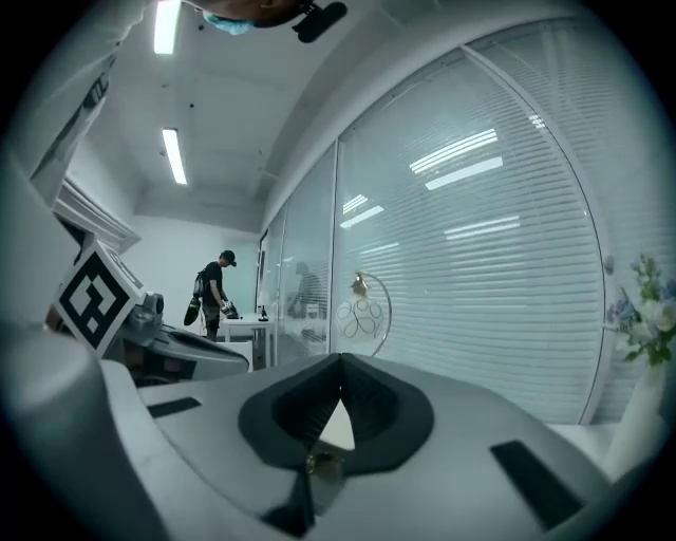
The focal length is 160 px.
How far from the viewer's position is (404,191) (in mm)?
605

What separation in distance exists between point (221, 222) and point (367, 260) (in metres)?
3.935

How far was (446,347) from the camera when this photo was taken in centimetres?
41.6

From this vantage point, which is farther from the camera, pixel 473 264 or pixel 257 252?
pixel 257 252

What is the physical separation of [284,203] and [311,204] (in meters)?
1.026

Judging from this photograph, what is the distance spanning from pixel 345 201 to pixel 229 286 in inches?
135.05

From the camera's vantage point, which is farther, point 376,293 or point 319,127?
point 319,127

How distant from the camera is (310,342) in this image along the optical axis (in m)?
1.133

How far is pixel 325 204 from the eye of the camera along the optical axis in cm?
113.3

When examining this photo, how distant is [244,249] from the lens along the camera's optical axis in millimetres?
3476

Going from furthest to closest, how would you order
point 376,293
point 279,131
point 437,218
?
point 279,131 > point 376,293 > point 437,218

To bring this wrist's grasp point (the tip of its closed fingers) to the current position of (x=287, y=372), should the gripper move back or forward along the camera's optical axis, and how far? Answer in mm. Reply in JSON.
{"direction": "back", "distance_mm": 38}

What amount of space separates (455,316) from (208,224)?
438.5 cm

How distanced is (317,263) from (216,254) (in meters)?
3.246

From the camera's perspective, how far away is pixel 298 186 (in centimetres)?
174.0

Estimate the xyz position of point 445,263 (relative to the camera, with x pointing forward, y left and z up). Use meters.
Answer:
(0.459, -0.339, 0.028)

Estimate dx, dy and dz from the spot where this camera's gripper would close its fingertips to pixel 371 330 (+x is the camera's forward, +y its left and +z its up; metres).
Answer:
(0.264, -0.084, -0.087)

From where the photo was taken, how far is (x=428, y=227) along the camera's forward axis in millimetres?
513

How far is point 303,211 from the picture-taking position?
4.867 feet

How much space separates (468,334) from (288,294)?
149.1 cm

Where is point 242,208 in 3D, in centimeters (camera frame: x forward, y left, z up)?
(348.9, 243.2, 159.7)

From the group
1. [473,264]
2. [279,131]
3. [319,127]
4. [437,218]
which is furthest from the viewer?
[279,131]

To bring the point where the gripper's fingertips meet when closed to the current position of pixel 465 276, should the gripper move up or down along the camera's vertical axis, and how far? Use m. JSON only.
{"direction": "up", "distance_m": 0.041}

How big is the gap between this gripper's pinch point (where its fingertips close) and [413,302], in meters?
0.510

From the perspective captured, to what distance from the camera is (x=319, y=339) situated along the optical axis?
40.36 inches

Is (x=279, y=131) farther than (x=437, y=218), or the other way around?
(x=279, y=131)

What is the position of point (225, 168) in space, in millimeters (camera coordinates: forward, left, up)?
(2471, 2291, 2089)
